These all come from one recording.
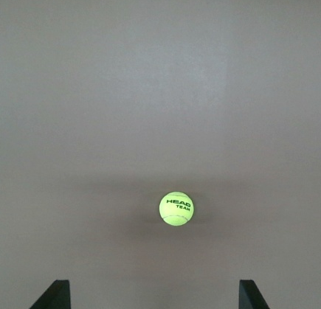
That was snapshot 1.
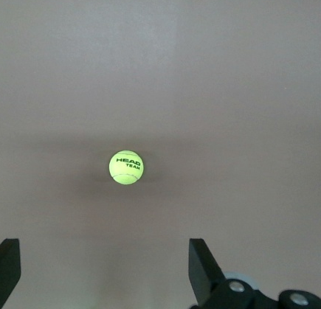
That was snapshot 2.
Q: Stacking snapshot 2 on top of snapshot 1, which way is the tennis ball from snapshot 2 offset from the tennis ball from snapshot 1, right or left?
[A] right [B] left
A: B
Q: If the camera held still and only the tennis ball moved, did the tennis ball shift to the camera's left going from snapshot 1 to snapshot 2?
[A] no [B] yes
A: B
